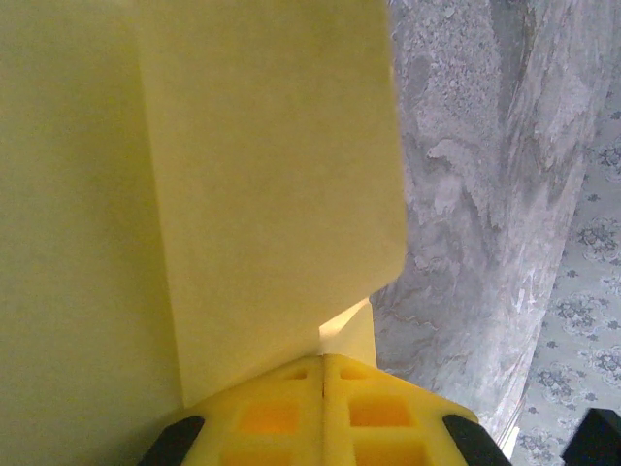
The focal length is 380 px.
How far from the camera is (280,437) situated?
0.190 feet

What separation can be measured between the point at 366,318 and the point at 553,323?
2.003 feet

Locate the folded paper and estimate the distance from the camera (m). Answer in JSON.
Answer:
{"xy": [273, 194], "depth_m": 0.070}

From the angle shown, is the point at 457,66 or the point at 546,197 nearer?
the point at 457,66

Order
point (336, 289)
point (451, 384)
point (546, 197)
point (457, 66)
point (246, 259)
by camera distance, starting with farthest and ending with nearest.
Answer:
point (546, 197)
point (451, 384)
point (457, 66)
point (336, 289)
point (246, 259)

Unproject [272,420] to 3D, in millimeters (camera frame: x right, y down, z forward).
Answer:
(-8, 35, 71)

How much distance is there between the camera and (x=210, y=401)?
0.07m

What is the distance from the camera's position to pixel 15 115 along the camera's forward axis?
4.0cm

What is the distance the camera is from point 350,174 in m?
0.09

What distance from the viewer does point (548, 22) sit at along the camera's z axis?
0.19m

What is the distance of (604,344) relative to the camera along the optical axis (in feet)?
1.81

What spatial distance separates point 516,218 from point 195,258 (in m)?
0.23

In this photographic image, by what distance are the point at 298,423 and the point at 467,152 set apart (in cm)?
12.0

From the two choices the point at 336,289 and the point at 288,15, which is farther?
the point at 336,289

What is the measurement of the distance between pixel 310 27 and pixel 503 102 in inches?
4.98

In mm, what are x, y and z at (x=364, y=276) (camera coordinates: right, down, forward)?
(13, 11, 102)

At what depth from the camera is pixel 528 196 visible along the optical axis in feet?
0.81

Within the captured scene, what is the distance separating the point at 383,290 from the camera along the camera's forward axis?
11.8 centimetres
